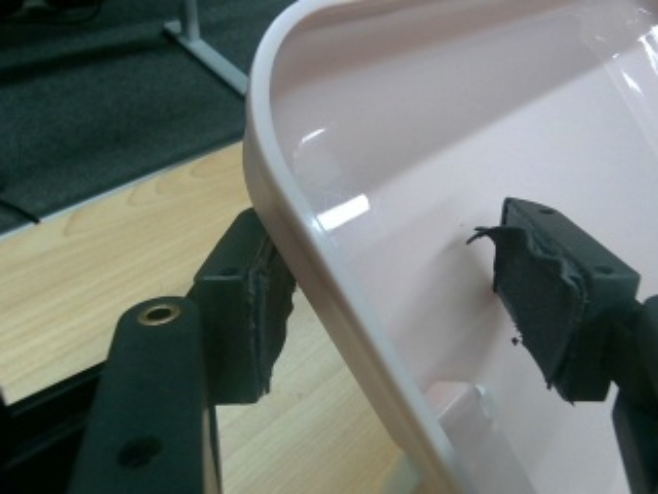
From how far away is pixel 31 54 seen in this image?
153.1 cm

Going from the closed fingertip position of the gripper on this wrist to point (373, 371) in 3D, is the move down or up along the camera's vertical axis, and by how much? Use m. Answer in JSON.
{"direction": "down", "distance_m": 0.027}

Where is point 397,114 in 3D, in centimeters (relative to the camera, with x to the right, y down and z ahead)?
(2.1, -3.9, 13.1)

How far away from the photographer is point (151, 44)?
165.1cm

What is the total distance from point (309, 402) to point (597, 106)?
0.20 m

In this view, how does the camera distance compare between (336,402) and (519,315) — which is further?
(336,402)

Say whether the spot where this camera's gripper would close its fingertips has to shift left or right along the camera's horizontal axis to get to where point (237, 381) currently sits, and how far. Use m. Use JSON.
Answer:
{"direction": "left", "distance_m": 0.030}

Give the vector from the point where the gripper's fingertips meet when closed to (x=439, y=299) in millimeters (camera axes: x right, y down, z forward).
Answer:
(16, 19, 11)

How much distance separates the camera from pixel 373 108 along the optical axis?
12.6 cm

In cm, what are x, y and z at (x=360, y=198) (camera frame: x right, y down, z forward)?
(0.9, -1.3, 11.6)

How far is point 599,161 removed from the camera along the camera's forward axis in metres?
0.17

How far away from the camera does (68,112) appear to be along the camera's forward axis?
4.520ft

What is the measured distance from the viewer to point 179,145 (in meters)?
1.34

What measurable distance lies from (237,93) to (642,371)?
1594 mm

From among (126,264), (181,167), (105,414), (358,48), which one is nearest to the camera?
(105,414)

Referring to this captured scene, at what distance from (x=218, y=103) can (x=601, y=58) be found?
142.8 centimetres

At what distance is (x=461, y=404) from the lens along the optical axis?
10.6 cm

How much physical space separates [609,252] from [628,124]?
138mm

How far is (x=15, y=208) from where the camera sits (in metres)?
1.14

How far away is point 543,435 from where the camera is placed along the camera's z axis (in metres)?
0.12

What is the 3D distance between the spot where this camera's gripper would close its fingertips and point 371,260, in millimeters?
10

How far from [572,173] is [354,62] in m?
0.10

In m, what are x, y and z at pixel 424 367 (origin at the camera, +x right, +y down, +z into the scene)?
(0.024, 0.030, 0.109)

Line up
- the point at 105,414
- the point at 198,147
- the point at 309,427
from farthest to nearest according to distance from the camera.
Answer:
1. the point at 198,147
2. the point at 309,427
3. the point at 105,414

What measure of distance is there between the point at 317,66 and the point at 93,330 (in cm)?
20.5

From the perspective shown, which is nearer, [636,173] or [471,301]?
[471,301]
